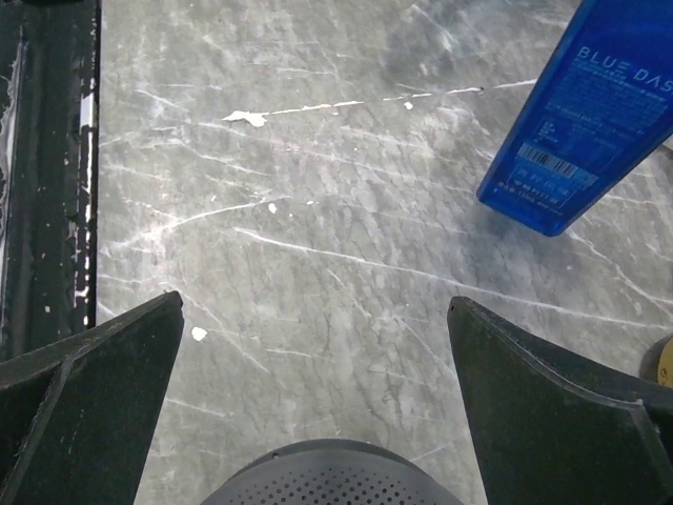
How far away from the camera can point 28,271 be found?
1.076 feet

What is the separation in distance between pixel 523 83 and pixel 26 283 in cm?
42.2

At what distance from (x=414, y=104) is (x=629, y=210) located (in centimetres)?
18.7

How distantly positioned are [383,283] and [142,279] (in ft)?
0.575

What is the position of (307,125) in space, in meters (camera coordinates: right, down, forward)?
(-0.024, -0.103, 0.370)

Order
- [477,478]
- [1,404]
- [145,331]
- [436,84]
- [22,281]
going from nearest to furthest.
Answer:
[1,404] < [145,331] < [477,478] < [22,281] < [436,84]

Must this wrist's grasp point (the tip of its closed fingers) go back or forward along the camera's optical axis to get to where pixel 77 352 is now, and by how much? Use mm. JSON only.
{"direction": "back", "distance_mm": 56}

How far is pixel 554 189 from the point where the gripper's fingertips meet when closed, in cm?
17.6

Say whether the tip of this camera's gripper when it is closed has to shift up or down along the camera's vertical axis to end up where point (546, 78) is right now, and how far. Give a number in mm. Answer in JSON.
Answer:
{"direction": "up", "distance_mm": 97}

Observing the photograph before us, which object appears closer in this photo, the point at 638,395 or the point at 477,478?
the point at 638,395

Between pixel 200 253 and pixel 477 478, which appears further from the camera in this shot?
pixel 200 253

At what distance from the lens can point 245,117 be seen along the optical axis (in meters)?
0.372

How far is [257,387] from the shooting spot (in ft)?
1.012

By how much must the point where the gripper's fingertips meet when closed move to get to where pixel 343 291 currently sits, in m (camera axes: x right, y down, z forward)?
(0.013, 0.010, 0.180)

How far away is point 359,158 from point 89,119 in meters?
0.223

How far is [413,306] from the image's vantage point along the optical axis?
32.7 centimetres

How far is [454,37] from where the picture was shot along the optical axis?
1.310 feet

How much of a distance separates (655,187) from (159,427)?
40.9cm

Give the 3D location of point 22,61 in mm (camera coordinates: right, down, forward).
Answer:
(-268, -163, 381)

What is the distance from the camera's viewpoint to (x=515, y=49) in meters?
0.397

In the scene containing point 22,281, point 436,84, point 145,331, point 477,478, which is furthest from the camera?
point 436,84

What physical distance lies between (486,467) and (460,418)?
0.205 m

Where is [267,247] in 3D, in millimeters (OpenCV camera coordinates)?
(-51, -4, 338)

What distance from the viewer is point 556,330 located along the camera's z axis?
1.062ft

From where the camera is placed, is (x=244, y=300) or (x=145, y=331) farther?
(x=244, y=300)

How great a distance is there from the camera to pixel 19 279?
0.326m

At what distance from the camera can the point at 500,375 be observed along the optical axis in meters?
0.103
